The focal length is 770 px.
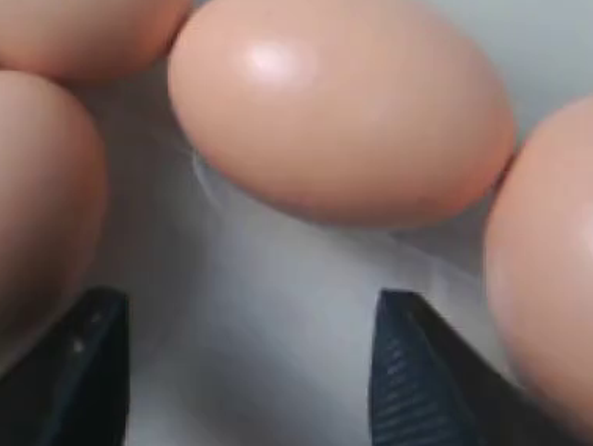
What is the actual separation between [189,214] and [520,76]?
3.17 inches

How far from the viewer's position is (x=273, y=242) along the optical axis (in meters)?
0.16

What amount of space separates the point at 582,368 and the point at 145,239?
0.08 metres

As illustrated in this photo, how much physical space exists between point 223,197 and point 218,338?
0.093ft

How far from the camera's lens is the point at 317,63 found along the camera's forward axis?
117mm

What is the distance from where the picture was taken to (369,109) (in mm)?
118

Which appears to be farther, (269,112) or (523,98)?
(523,98)

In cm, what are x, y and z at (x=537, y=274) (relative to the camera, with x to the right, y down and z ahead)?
(3.5, 0.7, 11.5)

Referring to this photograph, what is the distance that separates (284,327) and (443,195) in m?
0.05

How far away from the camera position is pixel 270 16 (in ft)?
0.39

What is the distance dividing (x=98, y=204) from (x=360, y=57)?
0.05 m

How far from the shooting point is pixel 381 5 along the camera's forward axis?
0.12 meters

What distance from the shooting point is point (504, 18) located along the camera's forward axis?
0.583ft

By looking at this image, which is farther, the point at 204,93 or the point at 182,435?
the point at 182,435

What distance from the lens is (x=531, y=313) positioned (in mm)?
116

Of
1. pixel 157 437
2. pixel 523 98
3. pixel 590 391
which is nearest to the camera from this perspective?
pixel 590 391

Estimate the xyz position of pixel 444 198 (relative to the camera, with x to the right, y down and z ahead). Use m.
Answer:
(0.023, -0.004, 0.124)

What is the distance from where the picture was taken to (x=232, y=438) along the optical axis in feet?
0.50

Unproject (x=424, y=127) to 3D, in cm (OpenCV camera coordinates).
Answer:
(2.0, -1.5, 12.0)

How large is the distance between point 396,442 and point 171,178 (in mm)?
80

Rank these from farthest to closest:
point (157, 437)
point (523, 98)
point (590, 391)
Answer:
point (523, 98)
point (157, 437)
point (590, 391)

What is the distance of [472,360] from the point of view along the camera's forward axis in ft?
0.32

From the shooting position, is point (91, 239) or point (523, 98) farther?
point (523, 98)
